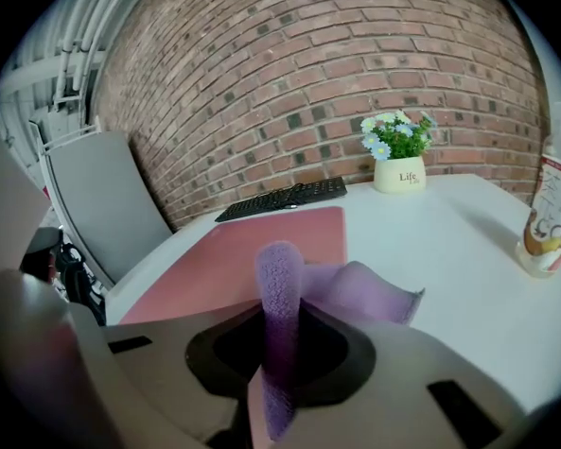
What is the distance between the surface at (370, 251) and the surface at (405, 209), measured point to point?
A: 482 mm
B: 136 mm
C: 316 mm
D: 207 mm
B
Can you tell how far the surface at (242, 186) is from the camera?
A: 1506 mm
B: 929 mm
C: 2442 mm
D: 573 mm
D
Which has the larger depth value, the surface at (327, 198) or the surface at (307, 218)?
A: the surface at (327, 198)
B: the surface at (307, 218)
A
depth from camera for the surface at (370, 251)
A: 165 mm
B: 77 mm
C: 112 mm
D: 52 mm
A
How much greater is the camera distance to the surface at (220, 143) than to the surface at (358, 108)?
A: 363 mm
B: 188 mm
B
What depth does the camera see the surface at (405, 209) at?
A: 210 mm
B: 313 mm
A
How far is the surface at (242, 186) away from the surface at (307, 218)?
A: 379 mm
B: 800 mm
A
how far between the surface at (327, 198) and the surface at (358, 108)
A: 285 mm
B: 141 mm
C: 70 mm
A
